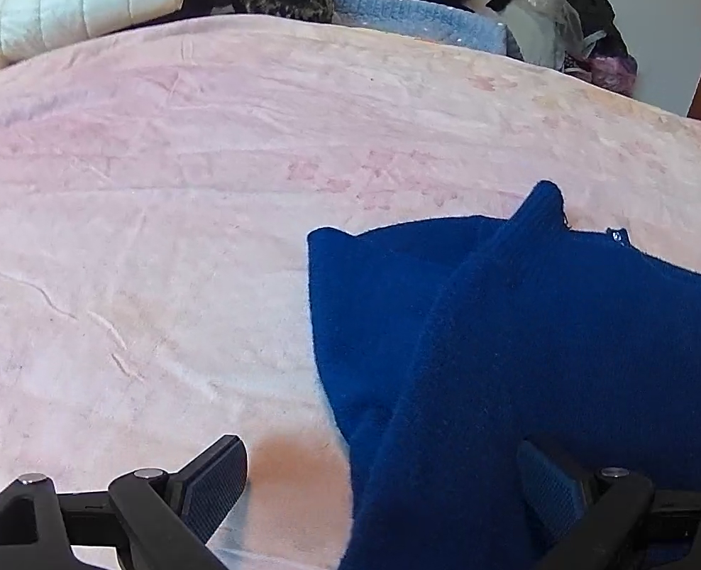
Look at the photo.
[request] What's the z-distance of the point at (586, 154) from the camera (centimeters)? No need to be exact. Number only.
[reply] 40
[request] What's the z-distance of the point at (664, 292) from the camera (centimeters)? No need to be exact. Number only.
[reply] 23
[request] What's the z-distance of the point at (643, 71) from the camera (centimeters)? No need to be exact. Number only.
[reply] 197
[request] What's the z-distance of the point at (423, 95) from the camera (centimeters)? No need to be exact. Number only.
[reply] 45
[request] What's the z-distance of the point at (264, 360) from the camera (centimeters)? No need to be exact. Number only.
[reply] 20
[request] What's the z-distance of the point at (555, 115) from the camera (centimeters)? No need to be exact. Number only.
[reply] 46
